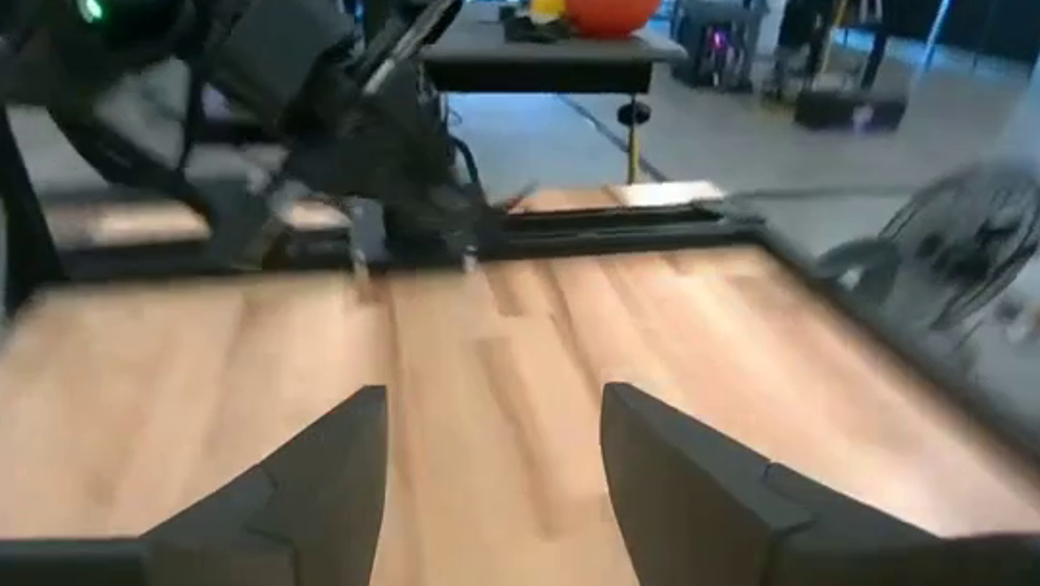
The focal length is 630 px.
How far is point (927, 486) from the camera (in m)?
0.38
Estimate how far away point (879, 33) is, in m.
3.95
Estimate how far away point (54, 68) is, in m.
0.24
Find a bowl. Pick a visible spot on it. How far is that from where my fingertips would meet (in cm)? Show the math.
Where the fingertips would meet: pixel (501, 409), depth ~ 10.9 cm
Bowl: pixel (611, 8), depth ~ 88.9 cm
Forward = object depth - fingertip depth = 88.9 - 10.9 = 78.0 cm
Right of the fingertips ~ 23.3 cm
Down from the fingertips ~ -43.8 cm
Straight-line distance = sqrt(forward**2 + right**2 + down**2) = sqrt(78.0**2 + 23.3**2 + (-43.8)**2) = 92.4 cm
